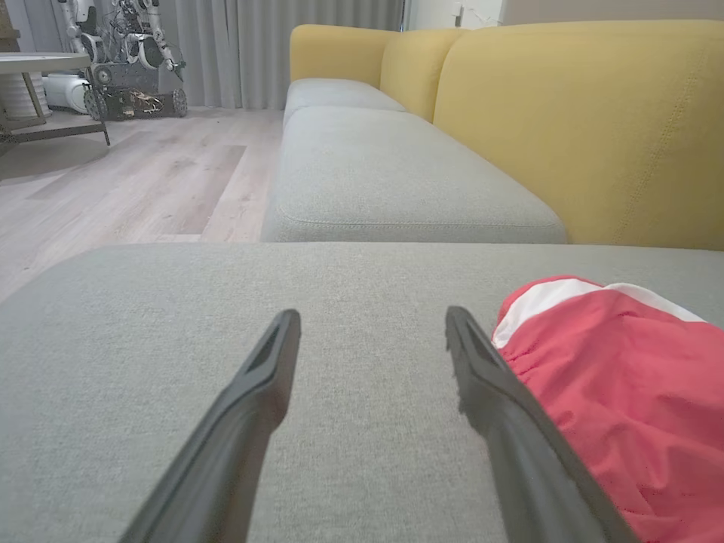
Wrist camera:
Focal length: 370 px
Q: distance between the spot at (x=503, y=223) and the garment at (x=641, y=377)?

Approx. 0.470 m

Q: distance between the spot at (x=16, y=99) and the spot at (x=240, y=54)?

Approx. 1.698 m

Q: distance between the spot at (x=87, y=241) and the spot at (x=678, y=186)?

Approx. 1.523 m

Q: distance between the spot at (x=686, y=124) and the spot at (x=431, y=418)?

Approx. 0.640 m

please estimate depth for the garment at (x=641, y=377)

Approx. 0.219 m

